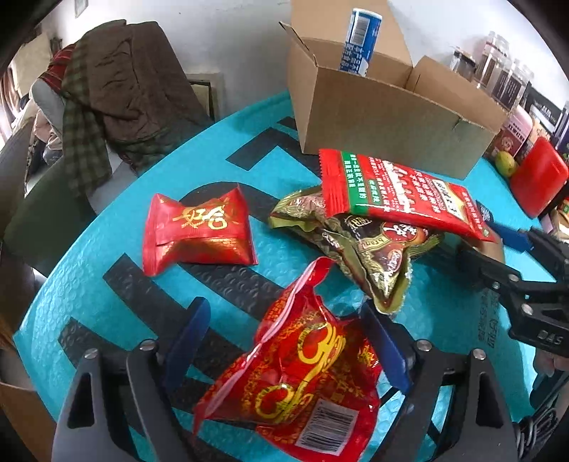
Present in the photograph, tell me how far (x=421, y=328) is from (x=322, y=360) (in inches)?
3.40

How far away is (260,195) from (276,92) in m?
0.621

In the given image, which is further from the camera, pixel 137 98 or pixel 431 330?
pixel 137 98

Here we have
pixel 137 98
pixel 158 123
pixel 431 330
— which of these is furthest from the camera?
pixel 158 123

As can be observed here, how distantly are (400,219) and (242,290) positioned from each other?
0.312 ft

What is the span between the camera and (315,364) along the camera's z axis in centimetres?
7.5

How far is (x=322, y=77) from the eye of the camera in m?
0.124

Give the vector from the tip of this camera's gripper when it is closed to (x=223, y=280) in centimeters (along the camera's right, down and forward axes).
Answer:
(-3.5, -1.1, -0.6)

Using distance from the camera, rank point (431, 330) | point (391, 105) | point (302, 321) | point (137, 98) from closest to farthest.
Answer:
point (302, 321)
point (431, 330)
point (391, 105)
point (137, 98)

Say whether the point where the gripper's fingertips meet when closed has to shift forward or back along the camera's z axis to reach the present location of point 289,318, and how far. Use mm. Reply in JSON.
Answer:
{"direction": "back", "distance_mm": 45}

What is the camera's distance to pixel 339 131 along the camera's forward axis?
0.547 ft

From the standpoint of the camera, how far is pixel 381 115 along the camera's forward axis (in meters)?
0.147

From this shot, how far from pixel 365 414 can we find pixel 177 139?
738 mm

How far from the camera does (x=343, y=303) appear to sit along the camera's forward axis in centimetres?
12.3

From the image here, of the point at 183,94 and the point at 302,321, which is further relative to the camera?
the point at 183,94

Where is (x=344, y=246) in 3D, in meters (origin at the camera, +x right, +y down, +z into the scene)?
(0.028, 0.003, 0.099)

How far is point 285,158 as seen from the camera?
0.607 feet

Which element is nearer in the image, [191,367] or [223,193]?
[191,367]

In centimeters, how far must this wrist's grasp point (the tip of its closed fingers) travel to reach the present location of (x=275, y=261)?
2.3

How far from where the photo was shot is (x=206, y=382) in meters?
0.092

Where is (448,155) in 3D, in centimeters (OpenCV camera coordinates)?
(18.2, -9.4, 17.6)

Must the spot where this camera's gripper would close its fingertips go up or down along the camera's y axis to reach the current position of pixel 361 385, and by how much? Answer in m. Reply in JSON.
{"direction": "down", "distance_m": 0.029}

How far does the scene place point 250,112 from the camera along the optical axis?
0.732 ft

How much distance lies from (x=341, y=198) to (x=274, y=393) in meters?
0.091

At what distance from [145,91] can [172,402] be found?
70.3cm

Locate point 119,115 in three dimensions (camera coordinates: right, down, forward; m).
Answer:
(-0.432, -0.329, 0.380)

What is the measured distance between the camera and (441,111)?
128mm
